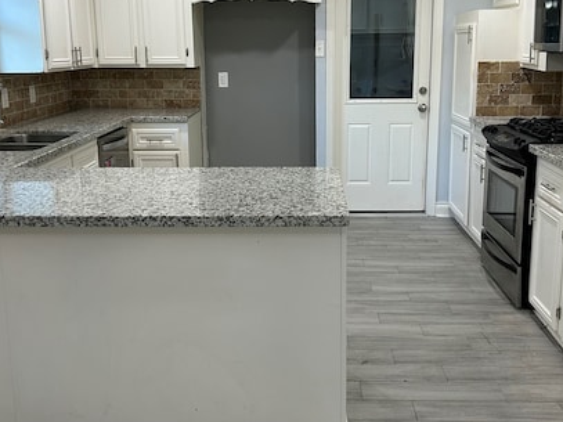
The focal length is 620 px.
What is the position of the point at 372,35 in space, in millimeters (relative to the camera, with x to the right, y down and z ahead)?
(756, -1453, 4998)

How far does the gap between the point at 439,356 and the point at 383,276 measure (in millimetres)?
1023

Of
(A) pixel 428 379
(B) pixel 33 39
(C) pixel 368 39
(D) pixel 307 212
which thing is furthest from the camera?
(C) pixel 368 39

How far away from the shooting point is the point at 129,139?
14.8 feet

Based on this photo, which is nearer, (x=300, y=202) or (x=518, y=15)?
(x=300, y=202)

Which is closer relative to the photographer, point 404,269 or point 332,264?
point 332,264

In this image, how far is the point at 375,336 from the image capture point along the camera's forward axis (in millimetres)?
3116

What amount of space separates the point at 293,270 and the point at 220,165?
3.47 m

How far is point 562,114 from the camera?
14.1ft

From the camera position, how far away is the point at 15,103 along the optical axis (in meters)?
4.05

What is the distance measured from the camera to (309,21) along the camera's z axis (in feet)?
16.8

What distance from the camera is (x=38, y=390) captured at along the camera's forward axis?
2.25 meters

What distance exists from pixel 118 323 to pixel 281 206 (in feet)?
2.31

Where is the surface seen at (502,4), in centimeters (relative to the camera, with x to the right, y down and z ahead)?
(167, -156, 454)

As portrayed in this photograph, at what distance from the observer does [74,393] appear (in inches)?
88.8

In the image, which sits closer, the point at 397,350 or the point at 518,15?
the point at 397,350

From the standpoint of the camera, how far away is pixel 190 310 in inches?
84.8

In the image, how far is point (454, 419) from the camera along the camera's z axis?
245cm

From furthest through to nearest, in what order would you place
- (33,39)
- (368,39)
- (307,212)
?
1. (368,39)
2. (33,39)
3. (307,212)

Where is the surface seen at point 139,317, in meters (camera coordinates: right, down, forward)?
(-0.49, 0.37, 2.17)

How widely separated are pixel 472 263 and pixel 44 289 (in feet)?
9.35

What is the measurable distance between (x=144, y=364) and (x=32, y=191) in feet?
2.48

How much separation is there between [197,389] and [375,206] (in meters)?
3.33
